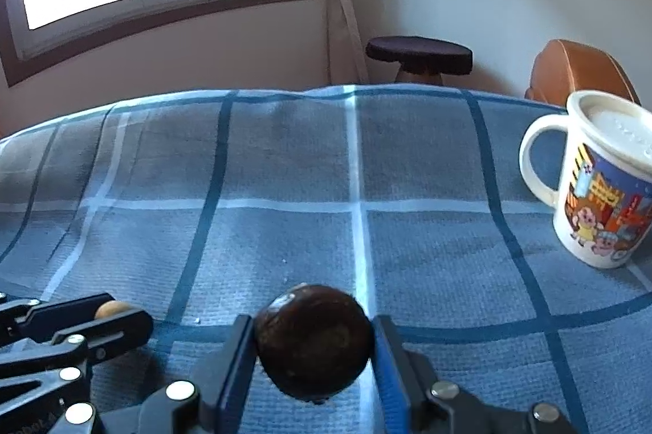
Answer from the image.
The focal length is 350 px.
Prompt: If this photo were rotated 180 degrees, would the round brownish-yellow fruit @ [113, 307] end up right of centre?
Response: yes

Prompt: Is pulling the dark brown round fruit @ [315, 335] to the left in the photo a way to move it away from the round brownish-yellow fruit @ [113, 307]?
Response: no

